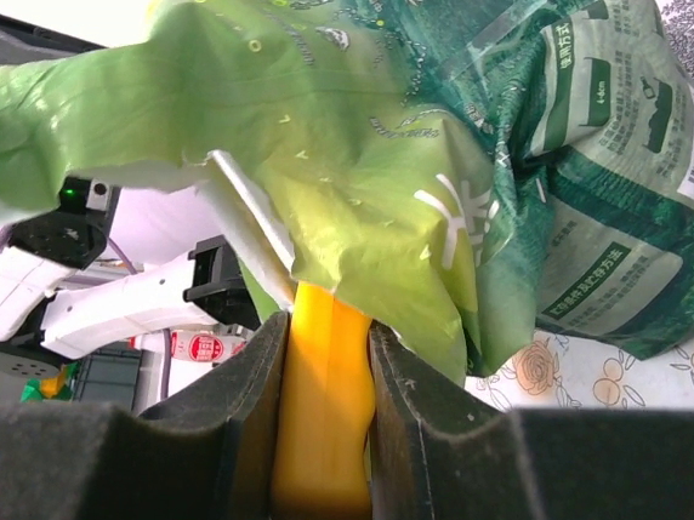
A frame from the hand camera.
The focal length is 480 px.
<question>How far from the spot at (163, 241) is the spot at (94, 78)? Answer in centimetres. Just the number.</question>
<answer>68.8</answer>
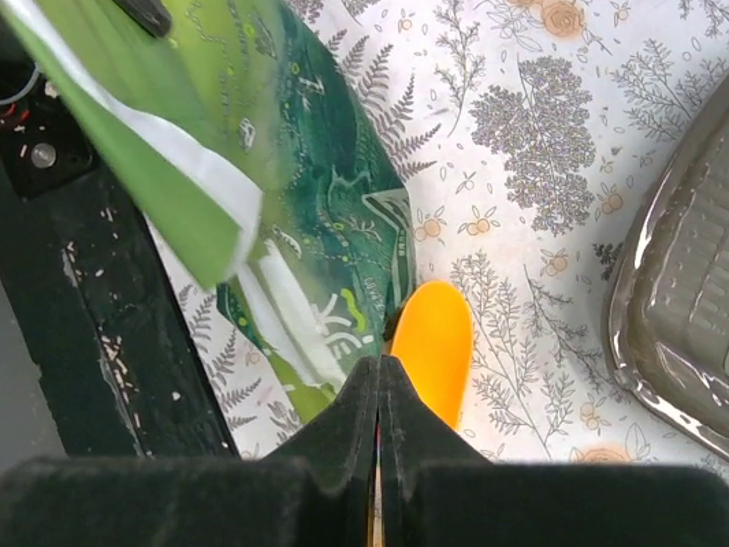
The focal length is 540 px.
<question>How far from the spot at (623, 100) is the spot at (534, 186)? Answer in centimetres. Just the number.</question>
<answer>9.0</answer>
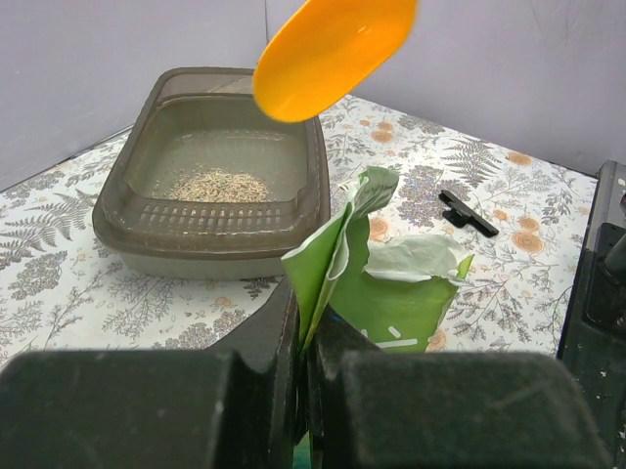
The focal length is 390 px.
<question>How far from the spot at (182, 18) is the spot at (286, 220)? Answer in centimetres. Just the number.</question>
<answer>52.6</answer>
